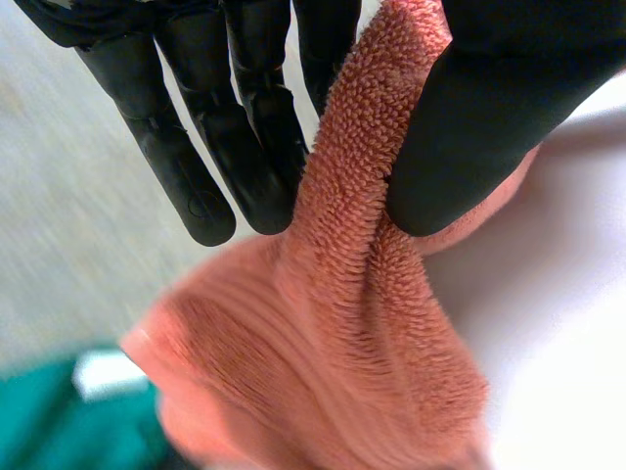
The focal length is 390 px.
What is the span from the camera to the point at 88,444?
0.258 meters

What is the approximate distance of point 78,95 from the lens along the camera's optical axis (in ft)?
1.807

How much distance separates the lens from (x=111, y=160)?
57.1cm

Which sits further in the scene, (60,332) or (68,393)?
(60,332)

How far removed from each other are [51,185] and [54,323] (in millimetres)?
200

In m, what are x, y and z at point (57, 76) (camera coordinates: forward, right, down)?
(0.540, -0.364, -0.229)

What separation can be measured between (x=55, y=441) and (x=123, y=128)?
0.455 meters

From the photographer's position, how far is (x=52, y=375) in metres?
0.274

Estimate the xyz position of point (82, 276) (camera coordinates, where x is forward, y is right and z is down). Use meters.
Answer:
(0.564, -0.342, 0.057)

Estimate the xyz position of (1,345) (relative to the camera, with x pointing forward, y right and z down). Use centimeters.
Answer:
(53.1, -43.6, 14.9)

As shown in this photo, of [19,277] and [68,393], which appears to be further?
[19,277]

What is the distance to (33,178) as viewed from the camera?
0.535 m

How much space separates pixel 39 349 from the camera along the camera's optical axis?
0.548 metres

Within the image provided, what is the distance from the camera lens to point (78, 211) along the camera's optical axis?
558 mm

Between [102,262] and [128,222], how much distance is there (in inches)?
2.79

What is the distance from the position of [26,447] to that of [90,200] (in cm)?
40.0

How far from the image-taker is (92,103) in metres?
0.558

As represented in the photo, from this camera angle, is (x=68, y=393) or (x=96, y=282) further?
(x=96, y=282)

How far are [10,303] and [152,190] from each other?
9.73 inches

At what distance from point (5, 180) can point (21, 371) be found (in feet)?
1.225

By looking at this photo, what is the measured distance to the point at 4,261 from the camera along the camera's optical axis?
0.527 meters
